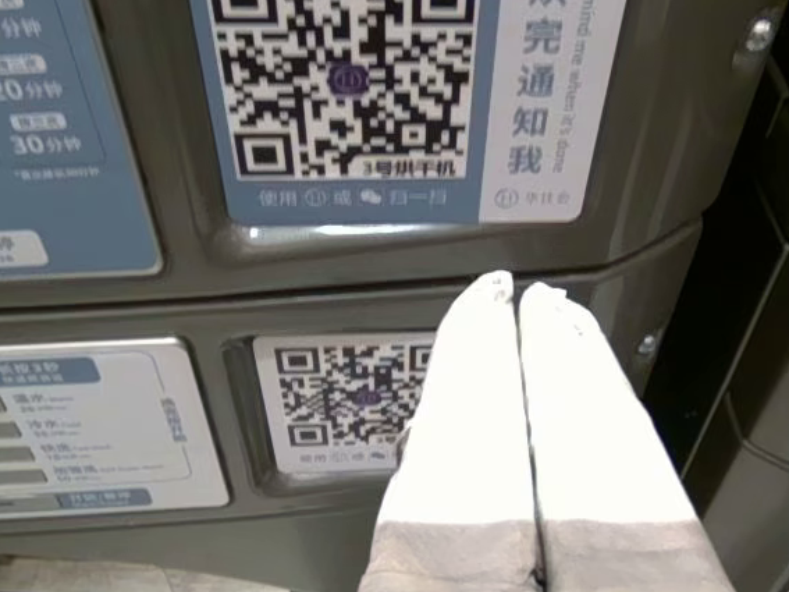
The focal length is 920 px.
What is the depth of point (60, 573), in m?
0.429
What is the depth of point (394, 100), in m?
0.227
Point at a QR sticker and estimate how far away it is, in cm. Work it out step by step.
Location: (341, 32)
Opposite edges: (219, 70), (475, 70)
Size in pixels = 475 - 219 = 256 px
Physical size ~ 6.1 cm
Depth = focal length * physical size / size in pixels = 920 * 6.1 / 256 = 21.9 cm
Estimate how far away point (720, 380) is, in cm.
40.4
